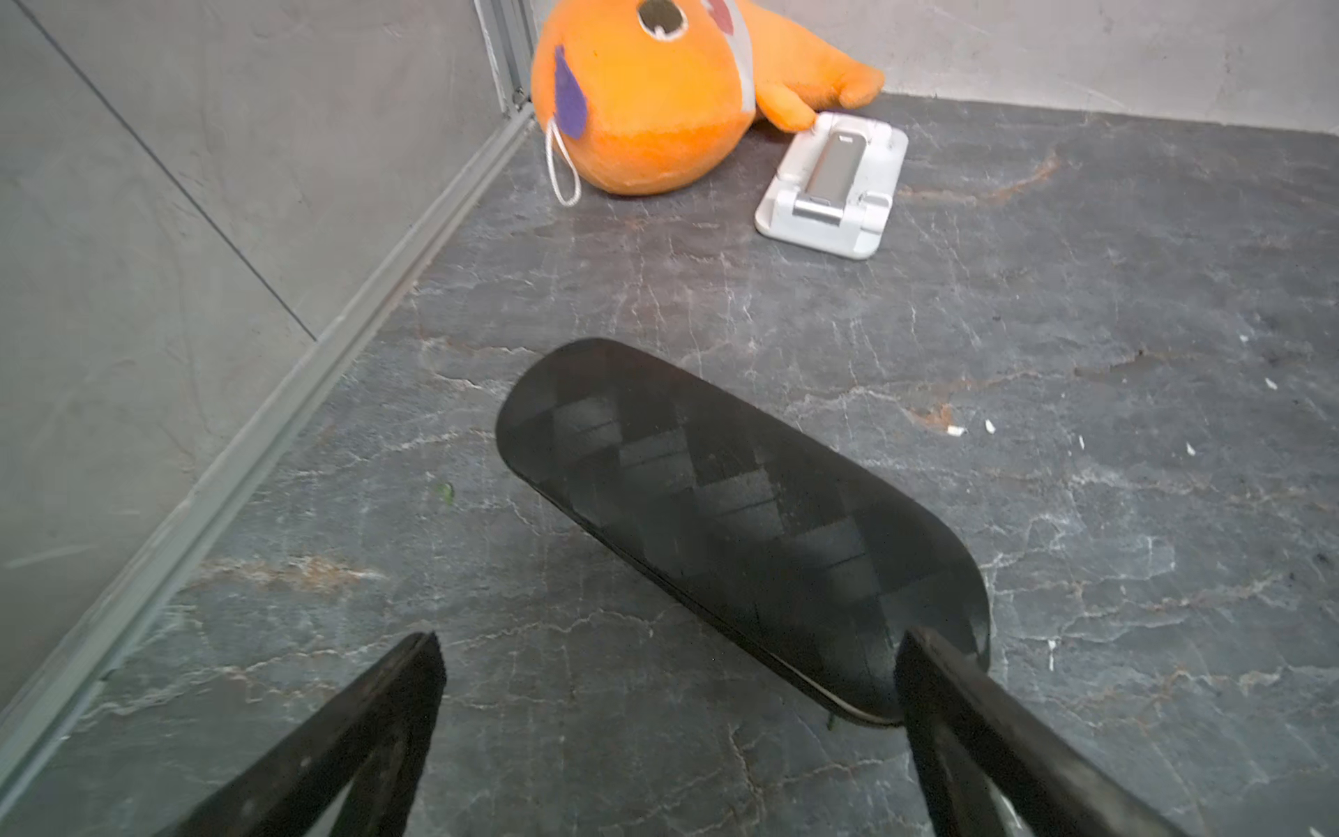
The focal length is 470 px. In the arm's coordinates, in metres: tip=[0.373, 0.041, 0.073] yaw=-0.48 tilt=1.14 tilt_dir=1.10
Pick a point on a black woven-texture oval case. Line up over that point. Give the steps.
Black woven-texture oval case: pixel (740, 523)
Where the gripper would land: (676, 706)
Offset right in the picture ≈ 0.021 m
Offset up in the picture ≈ 0.040 m
Picture right, in the arm's axes = (cos(yaw), sin(yaw)) = (cos(-0.48), sin(-0.48)) = (0.887, -0.462)
Picture up, in the arm's axes = (-sin(yaw), cos(yaw)) = (0.462, 0.887)
Move = offset right × picture right + offset up × picture up = 0.021 × (0.887, -0.462) + 0.040 × (0.462, 0.887) = (0.037, 0.026) m
New position = tip + move = (0.373, 0.041) + (0.037, 0.026) = (0.410, 0.067) m
Distance to move = √(0.037² + 0.026²) = 0.045 m
Already lined up (within 0.02 m)? 0.045 ≥ 0.02, so no
